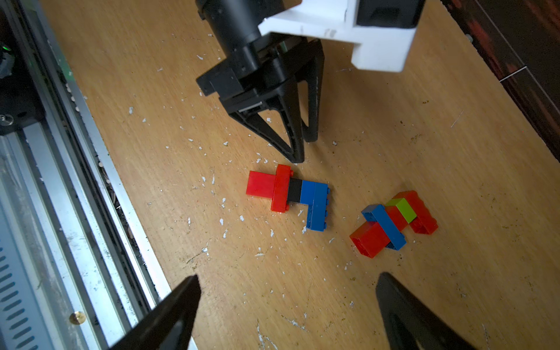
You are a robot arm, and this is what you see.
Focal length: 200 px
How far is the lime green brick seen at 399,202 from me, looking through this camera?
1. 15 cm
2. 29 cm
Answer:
2
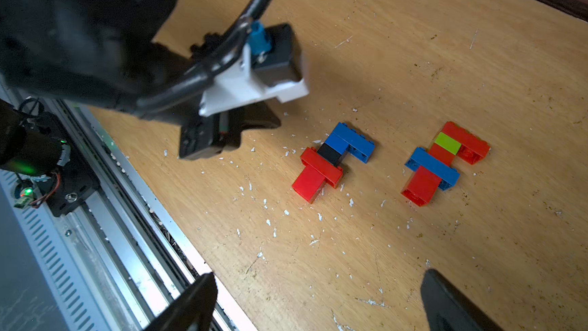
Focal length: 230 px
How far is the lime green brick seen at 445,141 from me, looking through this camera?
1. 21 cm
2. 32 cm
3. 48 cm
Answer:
2
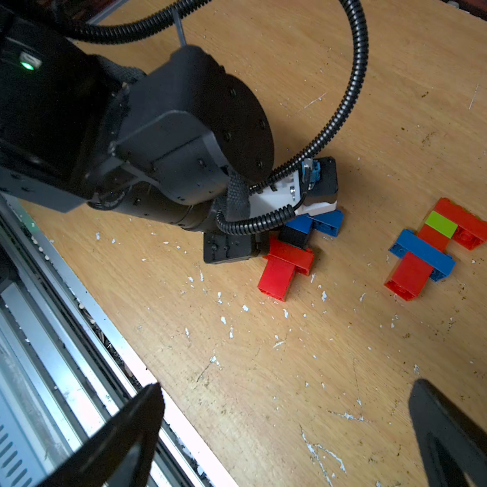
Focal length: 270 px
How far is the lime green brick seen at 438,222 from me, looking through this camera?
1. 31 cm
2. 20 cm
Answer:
1
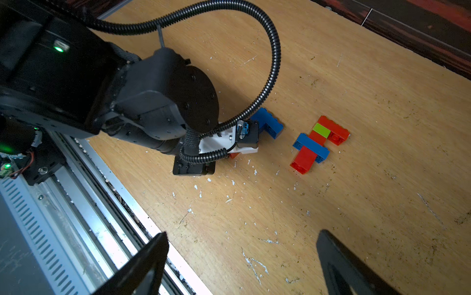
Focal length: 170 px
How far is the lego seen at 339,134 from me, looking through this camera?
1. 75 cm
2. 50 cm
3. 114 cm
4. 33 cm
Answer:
4
